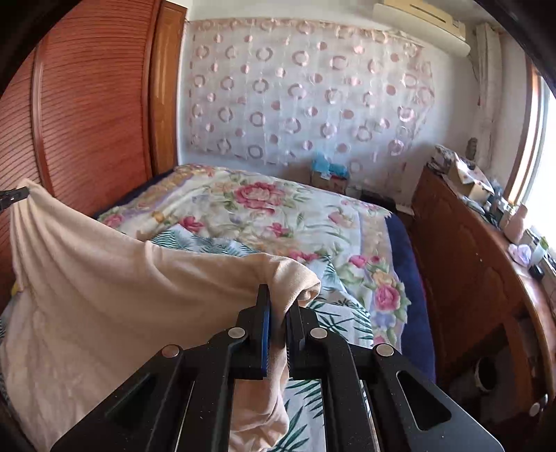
Looking through the camera, the floral blanket at <261, 201> is about 3.5 feet away.
The leaf-print sheet at <330, 313> has a depth from the camera of 1.0 feet.
Between the spot at pixel <177, 204> and the spot at pixel <427, 203>, the nearer to the camera turns out to be the spot at pixel <177, 204>.
For the spot at pixel <401, 82> versus the spot at pixel <407, 202>, closer to the camera is the spot at pixel <401, 82>.
Of the spot at pixel <217, 150> and the spot at pixel <215, 175>, the camera is farther from the spot at pixel <217, 150>.
The depth of the spot at pixel <250, 143> is 6.0 feet.
The leaf-print sheet at <330, 313> and the floral blanket at <261, 201> sit about 2.8 feet from each other.
